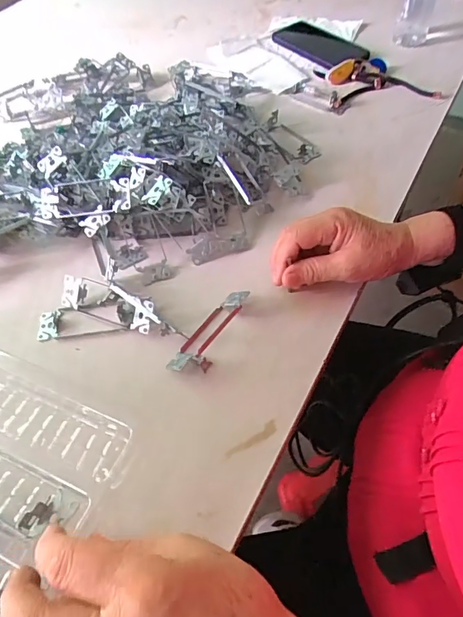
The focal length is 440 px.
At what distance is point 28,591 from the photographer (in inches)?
8.72

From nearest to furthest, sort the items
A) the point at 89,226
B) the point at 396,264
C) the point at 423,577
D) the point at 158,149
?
the point at 423,577 → the point at 396,264 → the point at 89,226 → the point at 158,149

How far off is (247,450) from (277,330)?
12.4 centimetres

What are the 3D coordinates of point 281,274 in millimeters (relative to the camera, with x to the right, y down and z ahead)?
(48, -33, 422)

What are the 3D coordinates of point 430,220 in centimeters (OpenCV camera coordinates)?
(19.4, -8.6, 42.6)

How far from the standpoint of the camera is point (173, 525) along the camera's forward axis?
1.106ft

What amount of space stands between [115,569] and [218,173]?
1.344ft

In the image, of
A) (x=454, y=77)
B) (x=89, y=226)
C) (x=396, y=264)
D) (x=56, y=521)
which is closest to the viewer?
(x=56, y=521)

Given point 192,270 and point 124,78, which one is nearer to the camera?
point 192,270

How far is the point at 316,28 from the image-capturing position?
0.75 m

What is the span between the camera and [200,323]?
0.44 m

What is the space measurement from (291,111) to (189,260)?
0.30 m

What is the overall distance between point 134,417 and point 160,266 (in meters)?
0.17

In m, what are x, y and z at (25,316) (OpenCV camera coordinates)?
(-0.218, 0.008, 0.462)

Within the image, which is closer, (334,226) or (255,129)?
(334,226)

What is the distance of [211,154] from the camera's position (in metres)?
0.49

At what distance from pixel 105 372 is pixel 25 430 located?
8.9cm

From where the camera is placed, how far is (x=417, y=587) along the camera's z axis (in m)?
0.35

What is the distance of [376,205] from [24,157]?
44.6 cm

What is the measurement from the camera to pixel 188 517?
34.0 cm

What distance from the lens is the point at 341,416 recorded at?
0.61 metres

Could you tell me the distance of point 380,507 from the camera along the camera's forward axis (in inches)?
15.40

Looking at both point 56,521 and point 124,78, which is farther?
point 124,78
